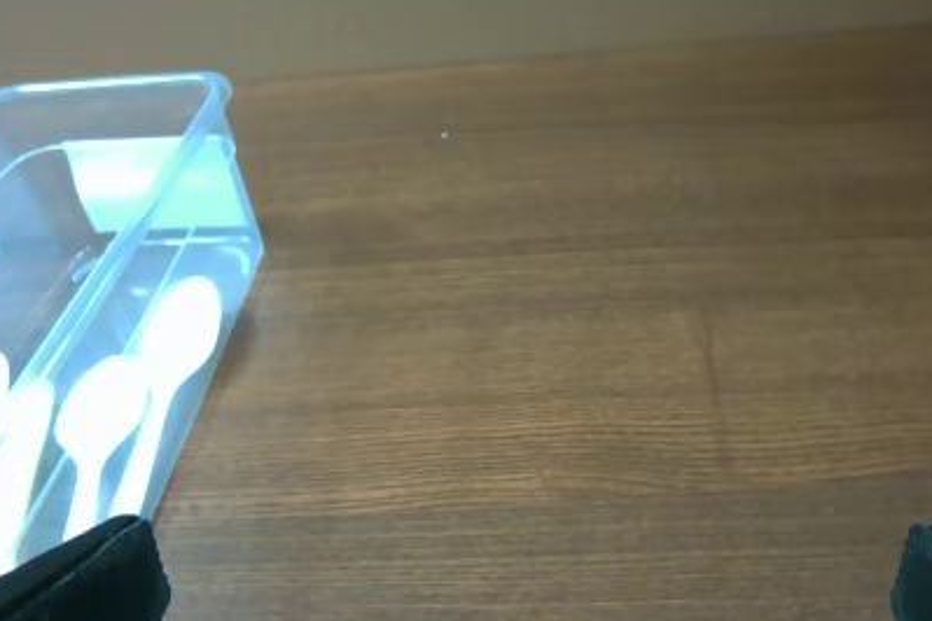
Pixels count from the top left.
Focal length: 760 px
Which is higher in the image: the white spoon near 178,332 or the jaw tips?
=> the white spoon near 178,332
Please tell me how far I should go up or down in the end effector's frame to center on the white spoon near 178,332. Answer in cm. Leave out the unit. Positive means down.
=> 9.9
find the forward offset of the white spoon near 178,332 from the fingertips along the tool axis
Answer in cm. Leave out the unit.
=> 24.1
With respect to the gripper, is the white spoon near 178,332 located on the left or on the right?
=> left
